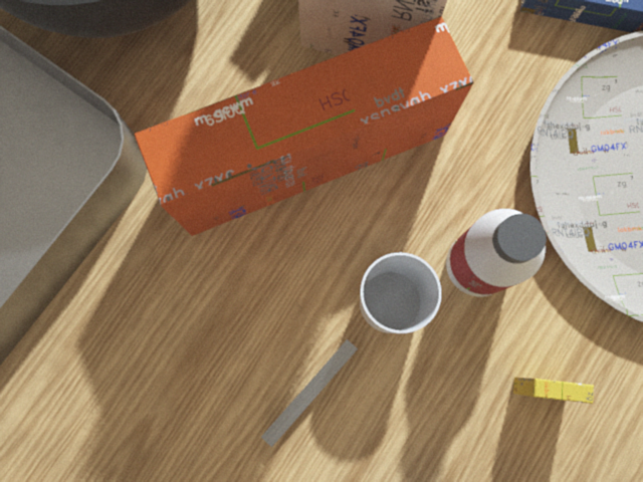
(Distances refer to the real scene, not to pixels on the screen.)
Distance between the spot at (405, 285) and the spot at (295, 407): 125 mm
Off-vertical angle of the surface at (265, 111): 90°
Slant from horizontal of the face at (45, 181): 0°
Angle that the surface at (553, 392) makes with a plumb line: 89°
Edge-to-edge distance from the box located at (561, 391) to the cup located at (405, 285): 83 mm
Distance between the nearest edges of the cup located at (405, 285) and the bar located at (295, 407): 20 mm
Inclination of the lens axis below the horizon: 79°
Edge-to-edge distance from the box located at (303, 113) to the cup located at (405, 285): 81 mm
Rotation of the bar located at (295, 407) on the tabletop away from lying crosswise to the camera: 48°
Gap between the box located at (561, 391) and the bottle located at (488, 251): 64 mm
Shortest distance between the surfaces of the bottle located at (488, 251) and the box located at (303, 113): 81 mm
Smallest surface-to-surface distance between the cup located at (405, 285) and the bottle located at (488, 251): 23 mm
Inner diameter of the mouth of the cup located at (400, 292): 52 mm
